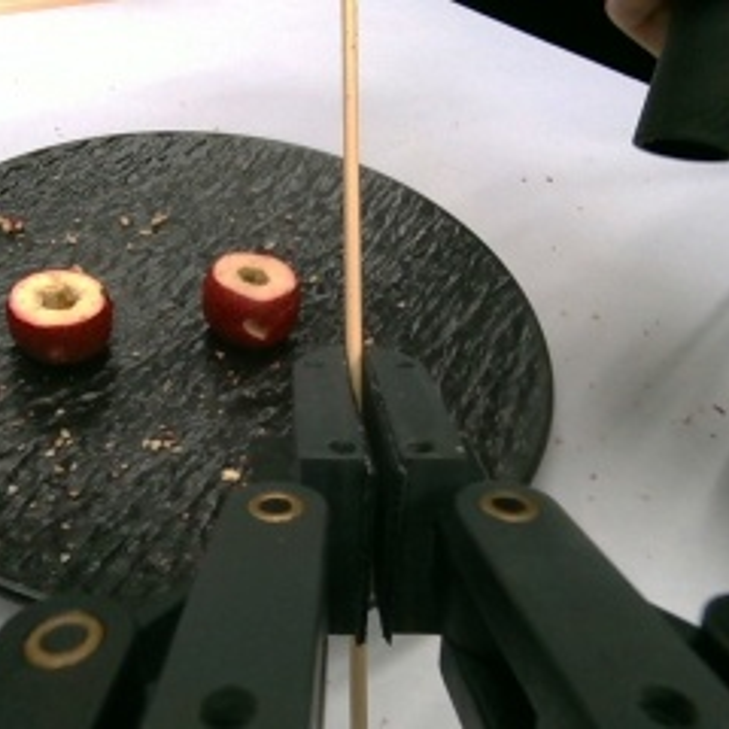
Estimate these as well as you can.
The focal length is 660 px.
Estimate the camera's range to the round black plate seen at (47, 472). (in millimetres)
163 mm
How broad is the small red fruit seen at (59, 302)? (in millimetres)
28 mm
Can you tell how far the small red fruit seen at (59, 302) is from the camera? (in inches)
7.7 in
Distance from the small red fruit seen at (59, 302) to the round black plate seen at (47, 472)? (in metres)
0.056 m
